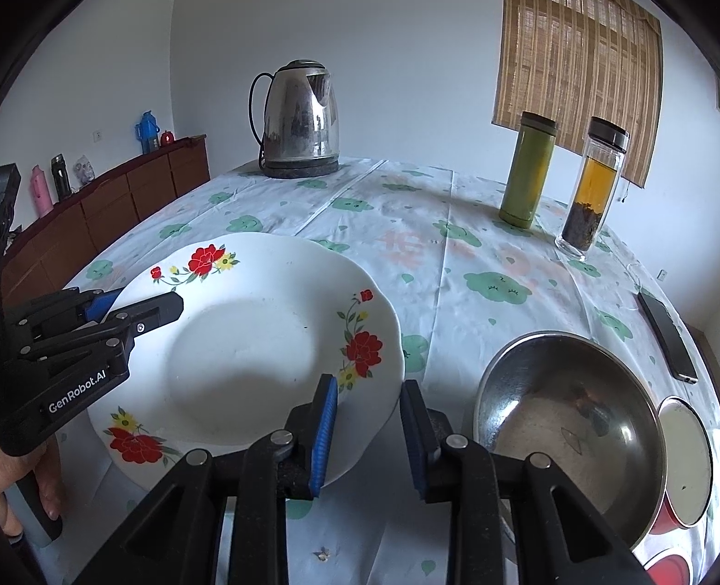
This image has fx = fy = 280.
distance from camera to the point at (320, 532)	9.9 cm.
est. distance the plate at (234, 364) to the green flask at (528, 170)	44.0 cm.
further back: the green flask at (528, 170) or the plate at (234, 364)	The green flask.
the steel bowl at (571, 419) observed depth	11.4 cm.
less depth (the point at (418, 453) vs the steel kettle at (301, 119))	The point at (418, 453).
